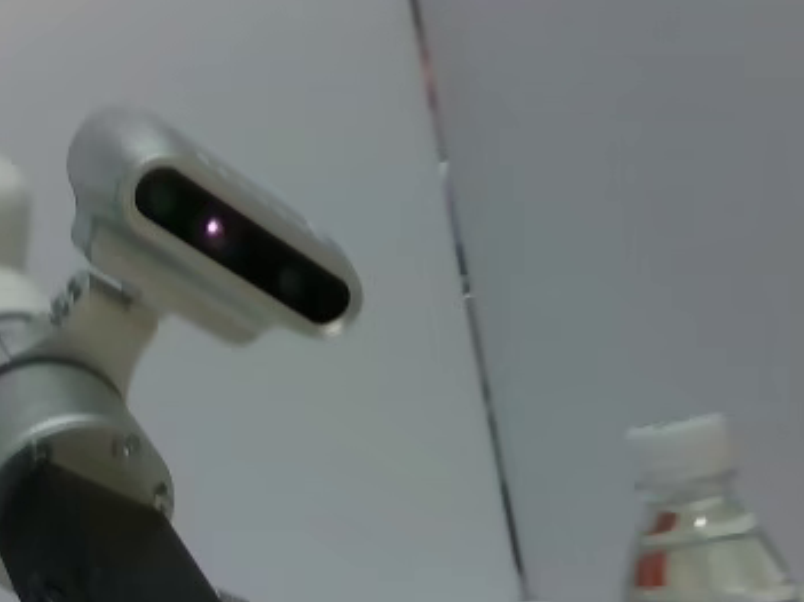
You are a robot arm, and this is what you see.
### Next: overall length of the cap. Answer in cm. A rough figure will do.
~3cm

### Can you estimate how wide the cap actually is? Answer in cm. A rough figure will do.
~2cm

